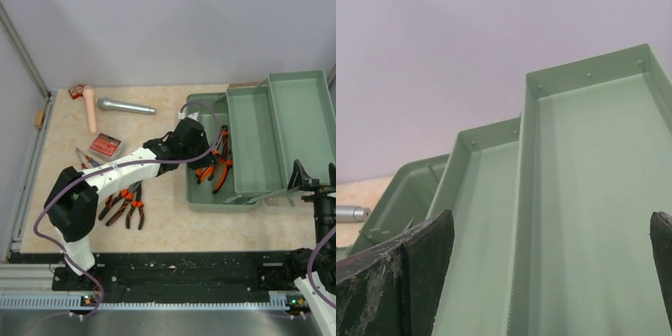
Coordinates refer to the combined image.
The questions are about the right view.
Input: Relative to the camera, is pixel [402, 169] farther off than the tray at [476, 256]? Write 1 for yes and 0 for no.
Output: 1
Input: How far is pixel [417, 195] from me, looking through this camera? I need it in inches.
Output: The camera sees pixel [417, 195] at a depth of 25.3 inches.
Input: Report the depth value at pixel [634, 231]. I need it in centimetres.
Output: Looking through the camera, pixel [634, 231] is about 26.9 centimetres away.
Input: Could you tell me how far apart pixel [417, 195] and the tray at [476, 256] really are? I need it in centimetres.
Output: Going straight from pixel [417, 195] to the tray at [476, 256] covers 29.0 centimetres.
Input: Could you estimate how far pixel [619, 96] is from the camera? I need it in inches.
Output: From the lens, pixel [619, 96] is about 16.7 inches away.
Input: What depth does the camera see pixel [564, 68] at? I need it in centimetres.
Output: Seen from the camera, pixel [564, 68] lies at a depth of 45.5 centimetres.
